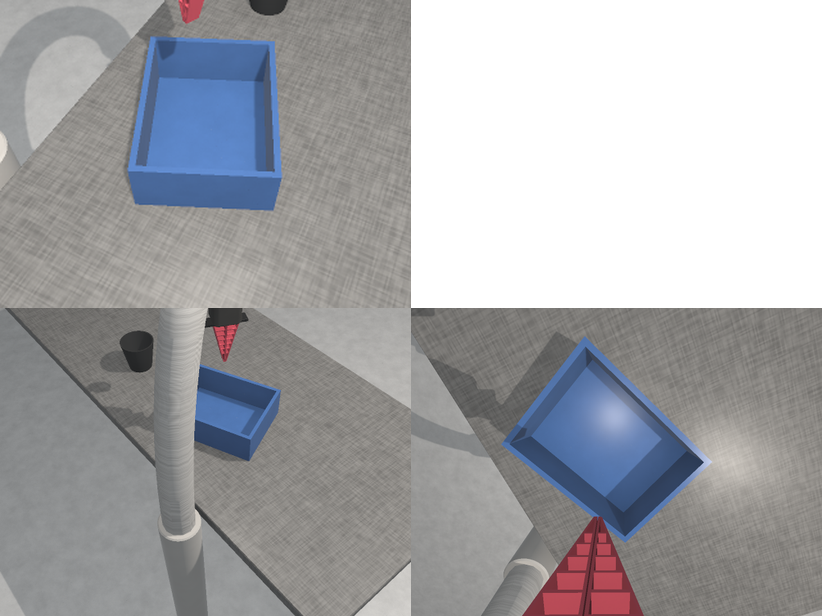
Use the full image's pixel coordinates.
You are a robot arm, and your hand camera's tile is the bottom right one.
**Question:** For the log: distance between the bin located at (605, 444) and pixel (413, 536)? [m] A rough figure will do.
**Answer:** ~1.70m

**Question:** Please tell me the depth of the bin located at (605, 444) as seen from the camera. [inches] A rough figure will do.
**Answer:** ~14in

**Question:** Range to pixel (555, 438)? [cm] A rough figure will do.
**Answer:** ~35cm

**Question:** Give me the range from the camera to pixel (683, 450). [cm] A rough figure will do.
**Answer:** ~35cm

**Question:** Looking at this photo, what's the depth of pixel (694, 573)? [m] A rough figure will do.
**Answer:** ~0.42m

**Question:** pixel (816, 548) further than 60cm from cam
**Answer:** No

